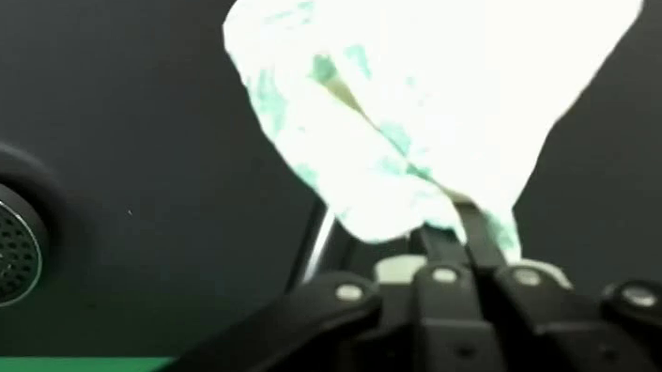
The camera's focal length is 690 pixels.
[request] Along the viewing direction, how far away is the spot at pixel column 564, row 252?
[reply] about 465 mm
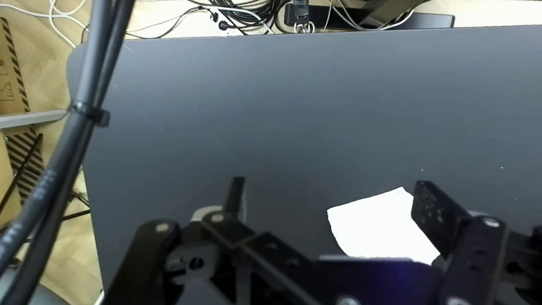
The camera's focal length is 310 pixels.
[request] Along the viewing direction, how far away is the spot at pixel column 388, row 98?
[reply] about 481 mm
